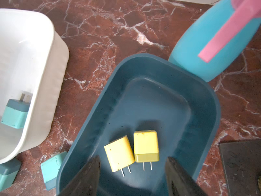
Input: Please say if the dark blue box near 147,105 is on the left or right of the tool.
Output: right
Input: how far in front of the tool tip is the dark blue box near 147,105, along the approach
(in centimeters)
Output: 12.9cm
